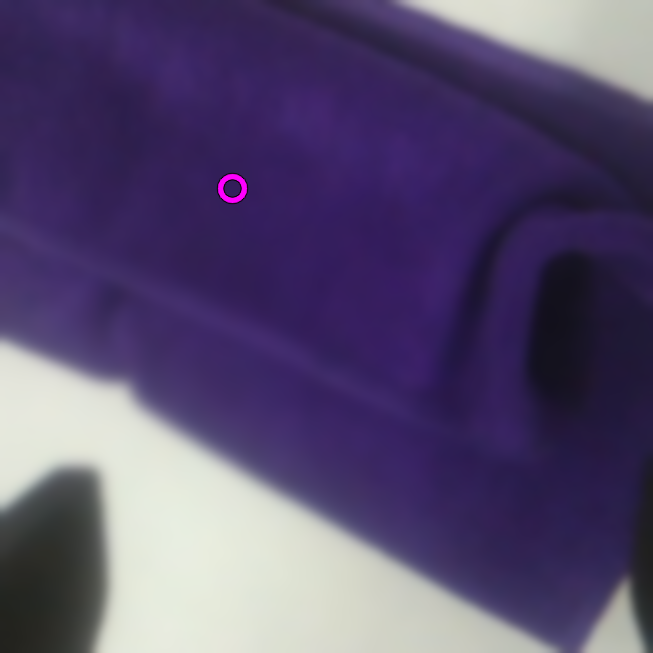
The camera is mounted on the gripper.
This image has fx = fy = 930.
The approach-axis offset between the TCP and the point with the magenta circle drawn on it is 14.7 cm.
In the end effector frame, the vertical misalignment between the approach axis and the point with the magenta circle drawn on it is 0.6 cm up.
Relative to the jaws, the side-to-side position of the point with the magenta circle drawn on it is 3.3 cm left.
